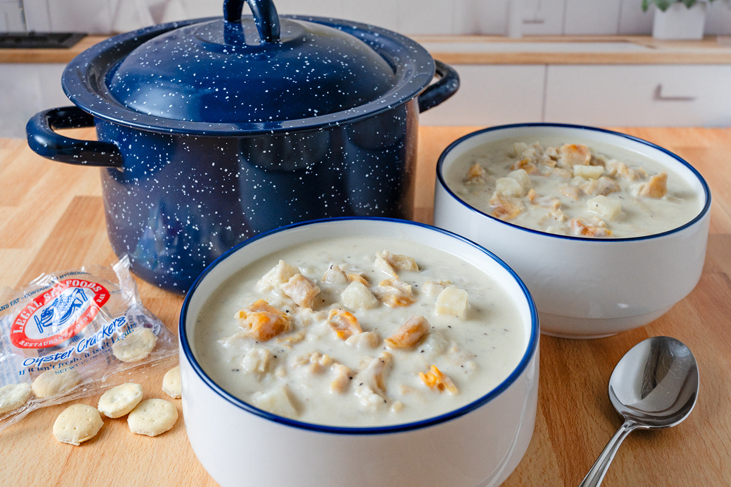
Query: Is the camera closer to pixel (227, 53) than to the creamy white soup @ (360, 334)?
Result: no
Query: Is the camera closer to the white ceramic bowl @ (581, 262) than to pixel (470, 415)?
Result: no
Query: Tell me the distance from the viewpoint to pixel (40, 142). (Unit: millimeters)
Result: 456
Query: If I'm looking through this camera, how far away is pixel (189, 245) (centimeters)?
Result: 47.0
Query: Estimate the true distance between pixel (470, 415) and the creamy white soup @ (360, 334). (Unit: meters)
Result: 0.063
